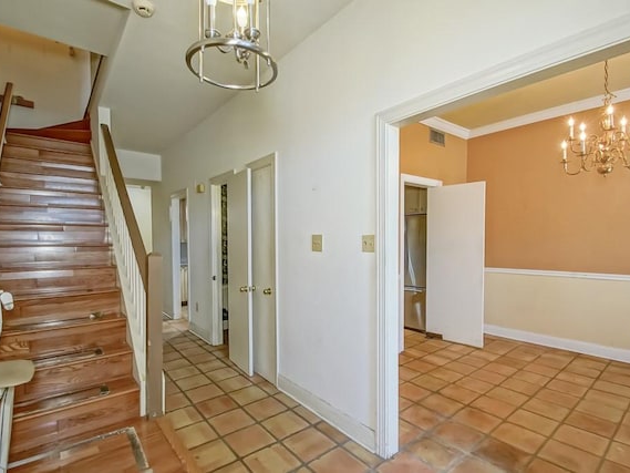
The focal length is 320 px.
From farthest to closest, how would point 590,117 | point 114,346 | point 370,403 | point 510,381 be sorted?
point 590,117 > point 510,381 > point 114,346 > point 370,403

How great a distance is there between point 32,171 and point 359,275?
144 inches

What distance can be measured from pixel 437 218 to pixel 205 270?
3176mm

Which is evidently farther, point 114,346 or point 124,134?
point 124,134

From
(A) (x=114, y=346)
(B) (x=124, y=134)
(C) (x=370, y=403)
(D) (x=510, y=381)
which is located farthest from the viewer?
(B) (x=124, y=134)

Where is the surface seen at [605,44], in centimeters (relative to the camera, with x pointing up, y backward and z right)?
(72, -118, 109)

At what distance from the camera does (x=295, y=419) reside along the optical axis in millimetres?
2451

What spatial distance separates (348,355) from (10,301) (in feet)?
6.32

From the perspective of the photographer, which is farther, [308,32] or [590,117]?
[590,117]

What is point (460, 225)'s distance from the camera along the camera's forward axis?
13.0 feet

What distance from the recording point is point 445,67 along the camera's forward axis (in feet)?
5.50

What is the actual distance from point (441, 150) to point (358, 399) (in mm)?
3488

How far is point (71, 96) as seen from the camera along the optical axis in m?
5.04

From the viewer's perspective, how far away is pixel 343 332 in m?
2.30

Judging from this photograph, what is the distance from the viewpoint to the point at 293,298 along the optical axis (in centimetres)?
278

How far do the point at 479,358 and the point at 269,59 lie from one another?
3.67m

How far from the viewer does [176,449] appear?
1.92 metres

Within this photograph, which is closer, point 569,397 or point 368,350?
point 368,350

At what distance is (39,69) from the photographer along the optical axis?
4830mm

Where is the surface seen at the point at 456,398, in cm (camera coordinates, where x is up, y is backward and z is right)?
(-137, -269, 121)

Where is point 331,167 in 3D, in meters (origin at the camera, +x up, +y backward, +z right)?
(0.51, -2.37, 0.13)

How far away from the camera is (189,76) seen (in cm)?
310

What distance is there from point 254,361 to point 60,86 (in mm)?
5117
